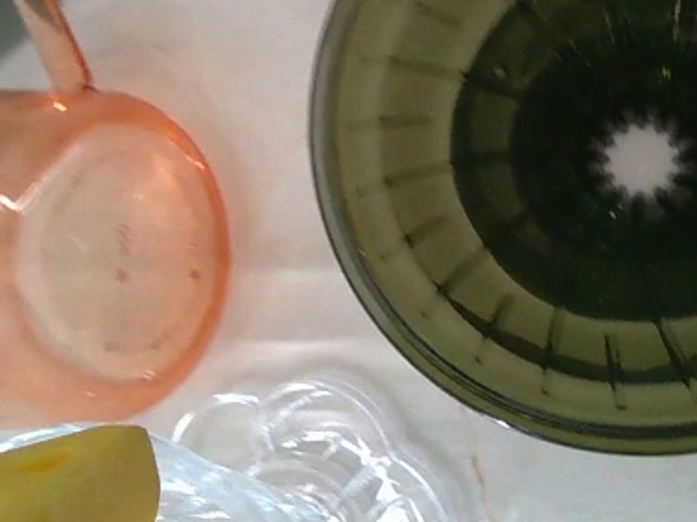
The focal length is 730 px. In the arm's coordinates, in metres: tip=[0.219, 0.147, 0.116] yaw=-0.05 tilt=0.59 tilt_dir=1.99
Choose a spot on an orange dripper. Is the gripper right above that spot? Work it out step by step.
Orange dripper: at (85, 251)
Where the gripper would land: (501, 422)
Offset right in the picture ≈ -0.159 m
Offset up in the picture ≈ 0.026 m
Picture right, in the arm's axes = (cos(yaw), sin(yaw)) = (cos(-0.05), sin(-0.05)) = (0.999, -0.050)
Picture up, in the arm's axes = (-sin(yaw), cos(yaw)) = (0.050, 0.999)
Move = offset right × picture right + offset up × picture up = -0.159 × (0.999, -0.050) + 0.026 × (0.050, 0.999) = (-0.158, 0.034) m
Goal = tip + move = (0.219, 0.147) + (-0.158, 0.034) = (0.061, 0.181) m
Length of the move = √((-0.158)² + 0.034²) = 0.162 m
Lined up (within 0.02 m)? 0.162 ≥ 0.02, so no
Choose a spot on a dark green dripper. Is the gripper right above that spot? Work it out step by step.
Dark green dripper: at (664, 104)
Where the gripper would land: (501, 422)
Offset right in the picture ≈ 0.025 m
Offset up in the picture ≈ 0.063 m
Picture right, in the arm's axes = (cos(yaw), sin(yaw)) = (cos(-0.05), sin(-0.05)) = (0.999, -0.050)
Picture up, in the arm's axes = (-sin(yaw), cos(yaw)) = (0.050, 0.999)
Move = offset right × picture right + offset up × picture up = 0.025 × (0.999, -0.050) + 0.063 × (0.050, 0.999) = (0.028, 0.062) m
Goal = tip + move = (0.219, 0.147) + (0.028, 0.062) = (0.247, 0.209) m
Length of the move = √(0.028² + 0.062²) = 0.068 m
Lined up (within 0.02 m)? 0.068 ≥ 0.02, so no
